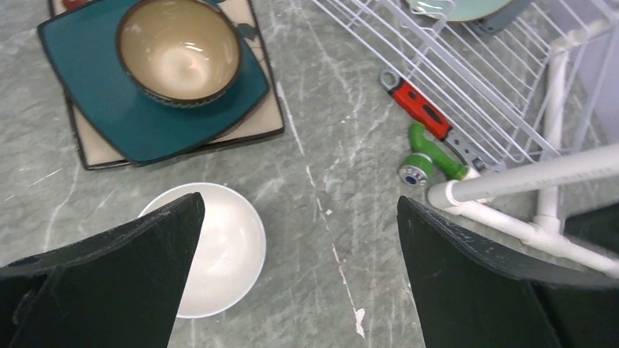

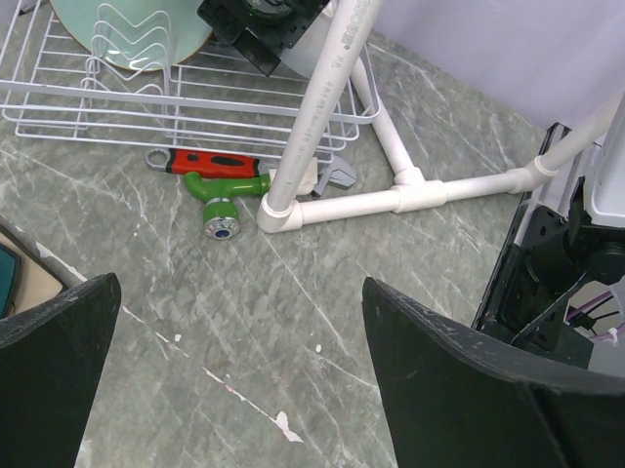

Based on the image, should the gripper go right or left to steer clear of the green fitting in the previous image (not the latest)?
left
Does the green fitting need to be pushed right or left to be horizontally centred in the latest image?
right
